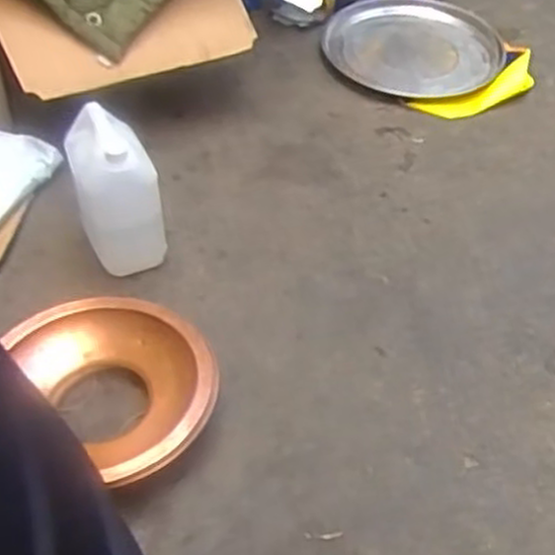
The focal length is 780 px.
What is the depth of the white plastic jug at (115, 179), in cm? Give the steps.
Edge pixels: (95, 101), (136, 274)
True span ≈ 26.8 cm
Span in pixels = √((136 - 95)² + (274 - 101)²) = 178 px
Distance = focal length · true span / span in pixels = 780 · 26.8 / 178 = 117.4 cm
